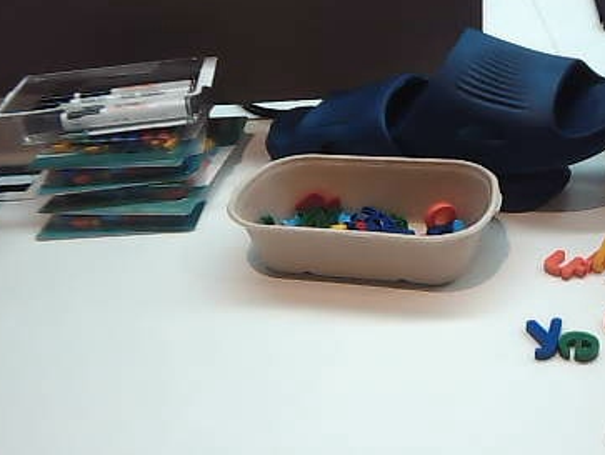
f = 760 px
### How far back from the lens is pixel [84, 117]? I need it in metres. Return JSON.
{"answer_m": 0.670}

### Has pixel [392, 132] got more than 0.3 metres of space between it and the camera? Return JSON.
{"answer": true}

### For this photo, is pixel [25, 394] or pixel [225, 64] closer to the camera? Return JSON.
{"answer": "pixel [25, 394]"}

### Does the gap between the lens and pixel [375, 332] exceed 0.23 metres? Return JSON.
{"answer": true}

